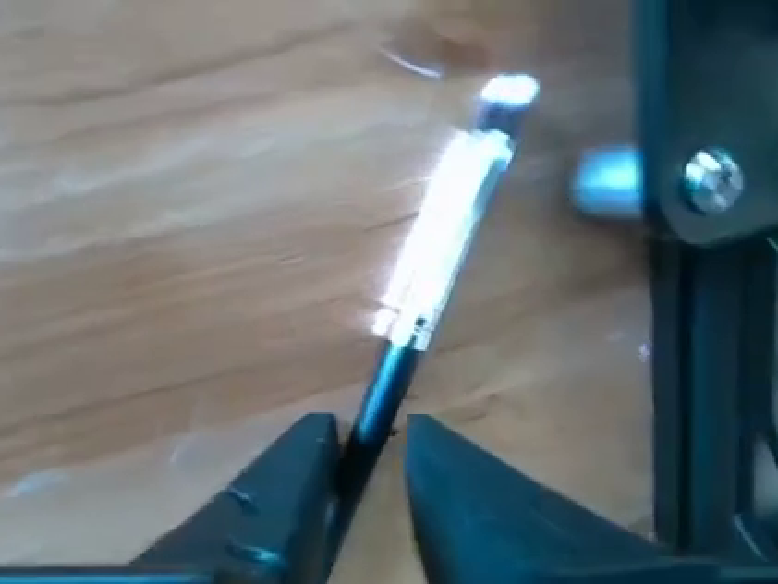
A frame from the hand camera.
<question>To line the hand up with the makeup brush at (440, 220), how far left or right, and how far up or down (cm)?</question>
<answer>right by 1.2, then up by 3.7</answer>
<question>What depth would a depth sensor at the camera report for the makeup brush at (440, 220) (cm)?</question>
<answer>10.7</answer>
